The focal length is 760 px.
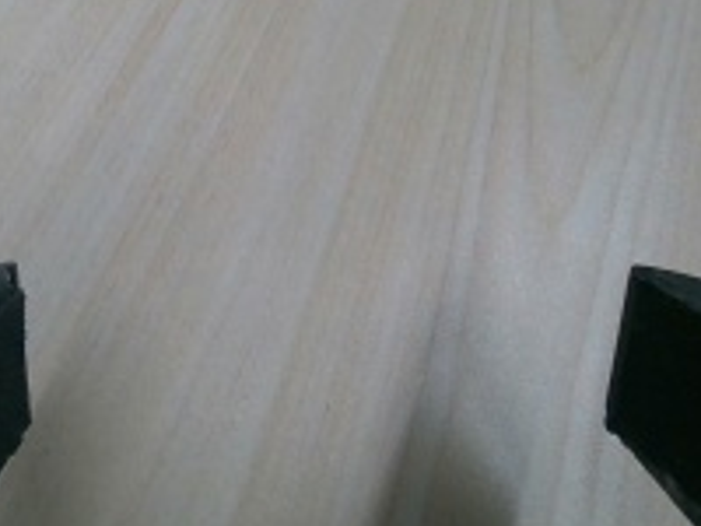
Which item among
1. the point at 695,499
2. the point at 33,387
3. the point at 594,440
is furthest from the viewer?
the point at 594,440

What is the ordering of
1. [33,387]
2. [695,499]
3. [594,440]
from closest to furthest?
1. [695,499]
2. [33,387]
3. [594,440]

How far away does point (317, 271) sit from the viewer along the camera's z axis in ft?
0.419

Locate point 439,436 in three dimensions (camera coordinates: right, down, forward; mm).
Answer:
(13, 27, 121)

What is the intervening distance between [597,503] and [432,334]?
0.118 feet

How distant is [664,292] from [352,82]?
0.076 metres

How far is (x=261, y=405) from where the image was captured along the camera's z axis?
0.380 ft

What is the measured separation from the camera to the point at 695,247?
0.151 meters

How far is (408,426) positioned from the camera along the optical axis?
0.396ft

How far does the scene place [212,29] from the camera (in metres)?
0.143

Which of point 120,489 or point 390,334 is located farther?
point 390,334

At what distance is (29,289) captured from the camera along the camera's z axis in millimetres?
113

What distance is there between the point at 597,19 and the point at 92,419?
0.436ft

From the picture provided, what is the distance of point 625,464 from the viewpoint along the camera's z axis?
128mm

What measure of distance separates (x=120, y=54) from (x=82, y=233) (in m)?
0.037

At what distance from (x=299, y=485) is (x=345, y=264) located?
3.7cm

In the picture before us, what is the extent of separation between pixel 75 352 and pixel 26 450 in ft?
0.052

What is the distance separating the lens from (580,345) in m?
0.135

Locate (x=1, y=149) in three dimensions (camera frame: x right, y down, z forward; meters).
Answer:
(-0.059, -0.019, 0.121)

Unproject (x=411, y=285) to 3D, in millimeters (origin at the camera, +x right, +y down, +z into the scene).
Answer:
(10, 4, 131)

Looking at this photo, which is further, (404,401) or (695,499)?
(404,401)

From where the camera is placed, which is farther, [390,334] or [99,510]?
[390,334]

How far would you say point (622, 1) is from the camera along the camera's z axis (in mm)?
175
